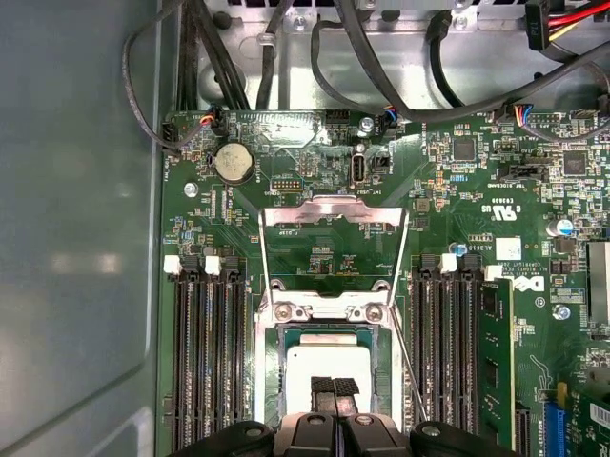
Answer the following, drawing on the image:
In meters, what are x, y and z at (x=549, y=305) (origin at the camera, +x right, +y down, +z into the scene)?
(0.127, 0.037, 0.194)

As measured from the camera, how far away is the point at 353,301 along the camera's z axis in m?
0.19

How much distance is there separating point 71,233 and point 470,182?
0.610ft

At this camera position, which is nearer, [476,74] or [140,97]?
[140,97]

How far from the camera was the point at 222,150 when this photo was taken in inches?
7.86

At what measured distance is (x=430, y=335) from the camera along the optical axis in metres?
0.19

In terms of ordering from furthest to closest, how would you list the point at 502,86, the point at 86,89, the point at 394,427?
the point at 502,86 > the point at 86,89 > the point at 394,427

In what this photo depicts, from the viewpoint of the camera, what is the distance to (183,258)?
202 mm

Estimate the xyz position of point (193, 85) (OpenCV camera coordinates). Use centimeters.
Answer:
(-6.6, -8.9, 22.3)

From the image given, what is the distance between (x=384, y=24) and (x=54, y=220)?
0.656 feet

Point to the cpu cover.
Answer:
(334, 212)

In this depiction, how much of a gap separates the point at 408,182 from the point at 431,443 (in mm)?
136

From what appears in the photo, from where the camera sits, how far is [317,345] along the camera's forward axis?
190mm

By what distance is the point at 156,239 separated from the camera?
0.20 m

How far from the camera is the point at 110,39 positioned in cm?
15.8

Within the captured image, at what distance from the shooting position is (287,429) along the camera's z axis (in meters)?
0.10

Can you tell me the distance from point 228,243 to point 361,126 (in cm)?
9.5

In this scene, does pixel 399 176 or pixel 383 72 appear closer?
pixel 383 72
